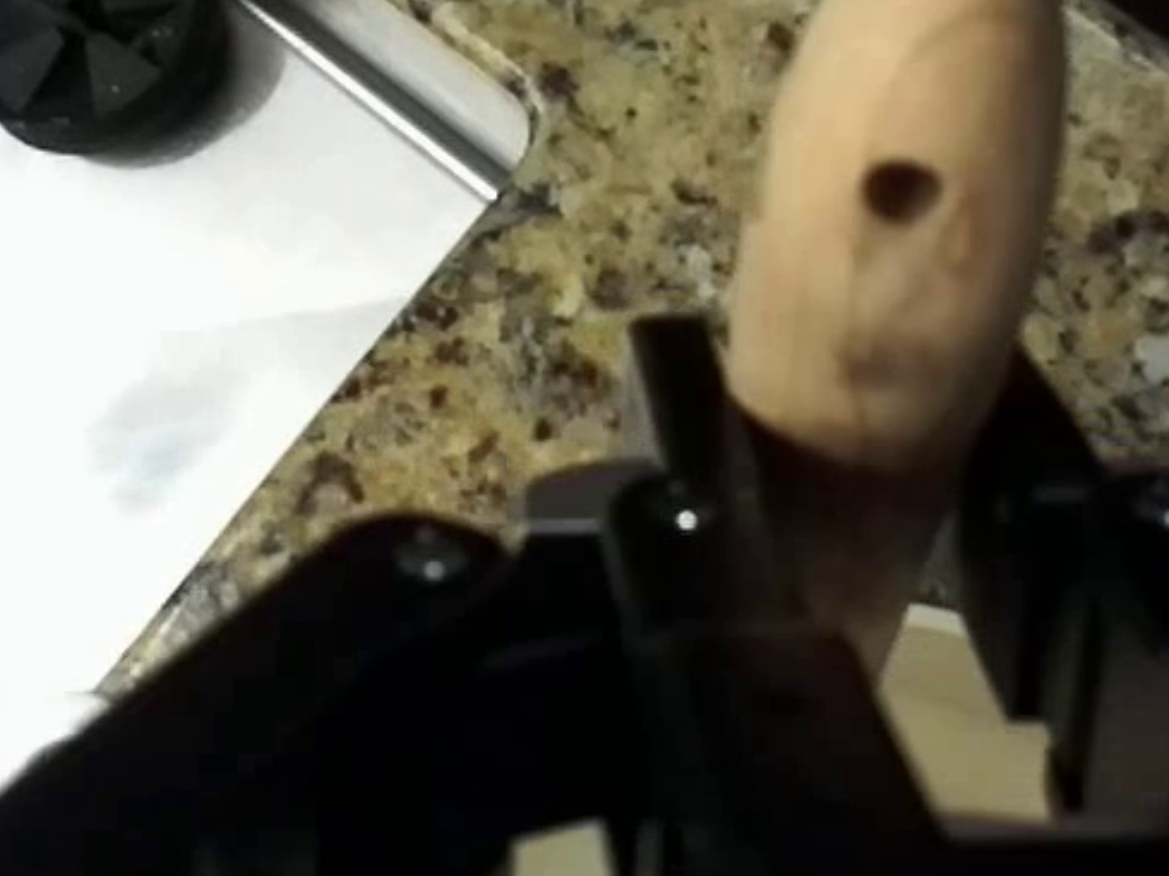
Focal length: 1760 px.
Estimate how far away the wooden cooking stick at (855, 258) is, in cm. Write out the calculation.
Actual size ≈ 2.3 cm
Edge pixels: (745, 235), (1027, 296)
Apparent size = sqrt((1027 - 745)^2 + (296 - 235)^2) = 289 px
Distance from the camera = focal length * actual size / apparent size = 1760 * 2.3 / 289 = 14.0 cm
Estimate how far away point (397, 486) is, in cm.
37.4
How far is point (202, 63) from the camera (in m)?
0.55
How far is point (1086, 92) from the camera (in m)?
0.37
